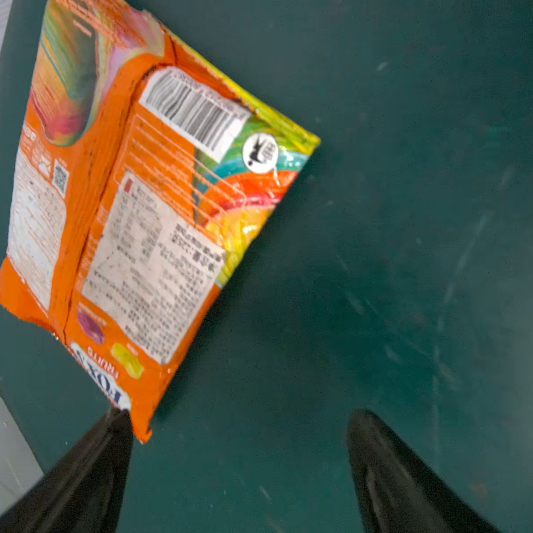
Is the orange candy packet seen at column 141, row 208 less than 100 mm from where the fingers end?
yes
